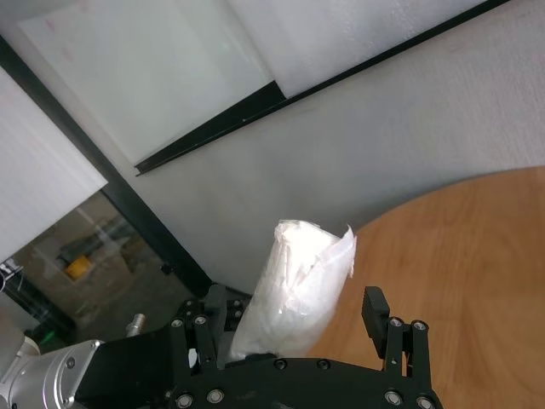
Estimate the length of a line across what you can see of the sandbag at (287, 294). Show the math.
Actual size ≈ 4.6 cm
Opposite edges: (258, 283), (334, 312)
Apparent size = √((334 − 258)² + (312 − 283)²) = 81 px
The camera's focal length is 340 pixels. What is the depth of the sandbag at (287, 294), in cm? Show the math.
Distance from the camera = focal length × actual size ÷ apparent size = 340 × 4.6 ÷ 81 = 19.3 cm
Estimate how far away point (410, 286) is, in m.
0.446
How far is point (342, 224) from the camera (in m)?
0.909
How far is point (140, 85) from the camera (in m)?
1.106
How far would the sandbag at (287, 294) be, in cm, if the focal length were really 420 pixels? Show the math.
Distance from the camera = focal length × actual size ÷ apparent size = 420 × 4.6 ÷ 81 = 23.9 cm
